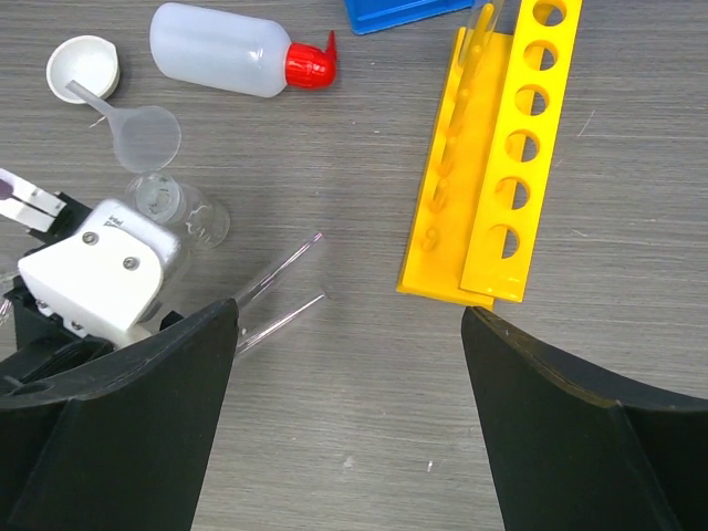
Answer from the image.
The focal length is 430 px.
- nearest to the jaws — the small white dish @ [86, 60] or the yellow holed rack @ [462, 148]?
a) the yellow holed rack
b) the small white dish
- a)
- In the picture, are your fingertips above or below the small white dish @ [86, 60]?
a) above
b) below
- b)
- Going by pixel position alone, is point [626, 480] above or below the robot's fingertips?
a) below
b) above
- a)
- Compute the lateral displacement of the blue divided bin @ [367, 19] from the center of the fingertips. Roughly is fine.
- Right 12 mm.
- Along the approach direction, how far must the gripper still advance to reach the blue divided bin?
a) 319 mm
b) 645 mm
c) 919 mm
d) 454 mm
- a)
